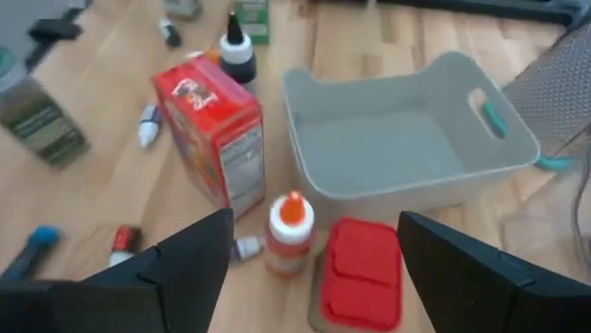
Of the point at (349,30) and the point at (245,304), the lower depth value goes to the point at (245,304).
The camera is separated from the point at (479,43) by 0.448 m.
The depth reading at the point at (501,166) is 0.275 m.
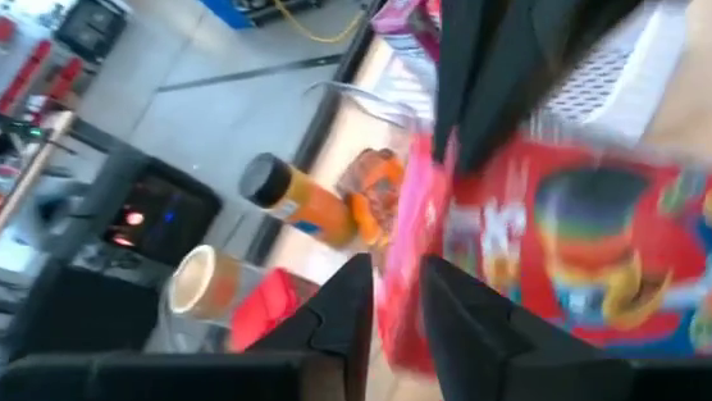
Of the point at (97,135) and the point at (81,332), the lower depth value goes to the point at (81,332).
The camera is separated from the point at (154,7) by 5.225 m.
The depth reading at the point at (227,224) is 2.293 m.
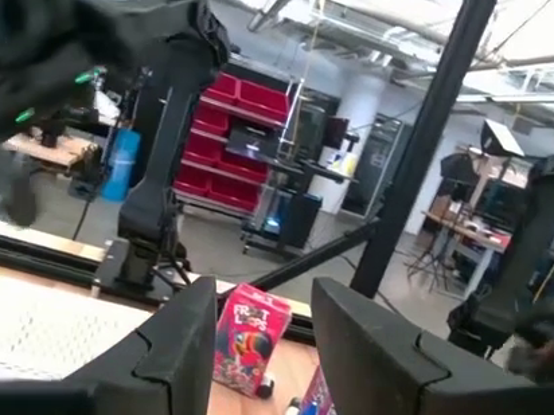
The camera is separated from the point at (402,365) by 0.065 m.
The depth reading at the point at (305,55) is 4.915 m.
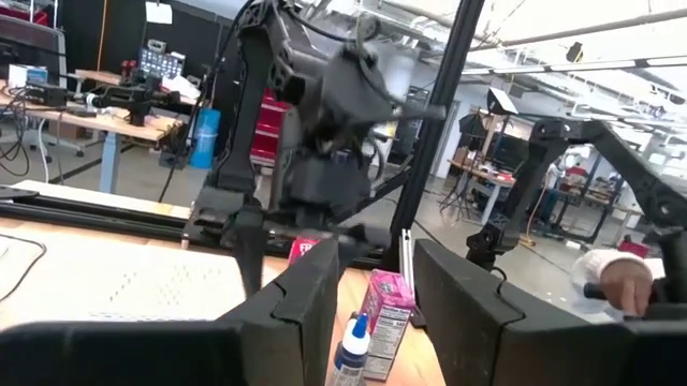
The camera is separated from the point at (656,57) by 3.738 m.
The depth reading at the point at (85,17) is 3.842 m.
